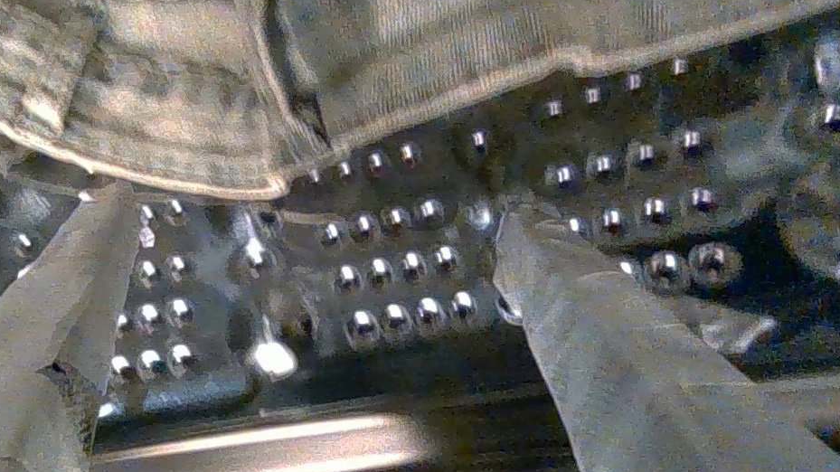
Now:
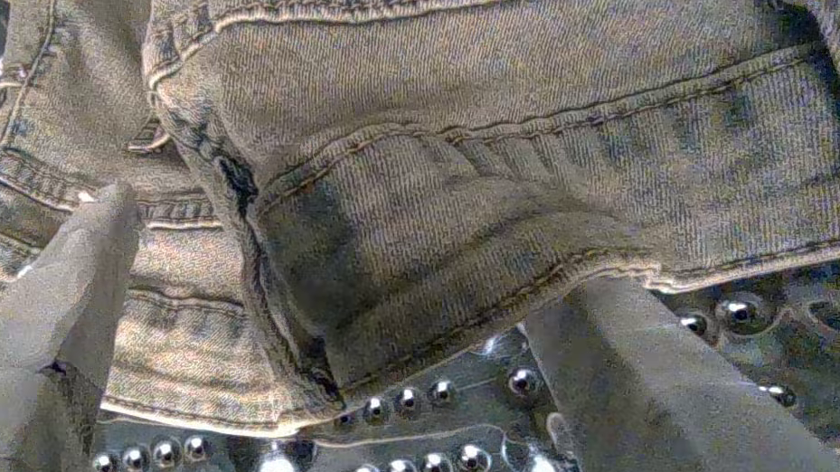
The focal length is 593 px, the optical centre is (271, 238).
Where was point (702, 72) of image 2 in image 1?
out of view
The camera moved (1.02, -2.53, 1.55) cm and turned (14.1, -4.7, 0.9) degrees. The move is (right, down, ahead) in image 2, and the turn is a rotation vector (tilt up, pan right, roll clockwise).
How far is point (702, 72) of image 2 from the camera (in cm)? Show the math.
In image 1: out of view, so can't triangulate
Depth: about 15.7 cm
